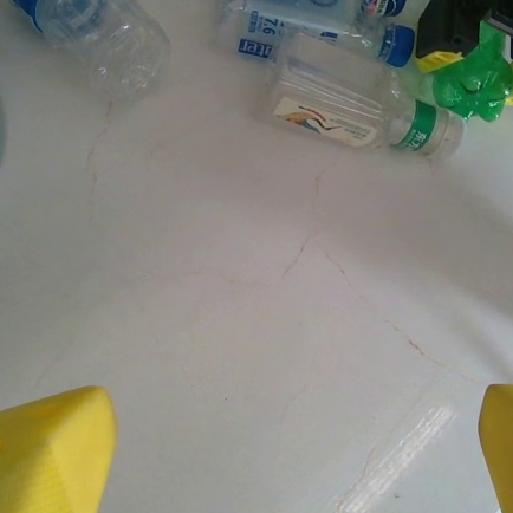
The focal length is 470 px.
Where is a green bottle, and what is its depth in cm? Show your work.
Position in the image: (475, 85)
Edge pixels: (448, 110), (503, 56)
Size in pixels = √((503 − 448)² + (110 − 56)²) = 77 px
Physical size ≈ 5.8 cm
Depth = focal length × physical size / size in pixels = 470 × 5.8 / 77 = 35.4 cm
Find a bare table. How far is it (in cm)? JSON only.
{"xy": [266, 309], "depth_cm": 32.2}
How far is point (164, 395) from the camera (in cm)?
29.0
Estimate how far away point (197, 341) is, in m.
0.305
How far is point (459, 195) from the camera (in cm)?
39.1
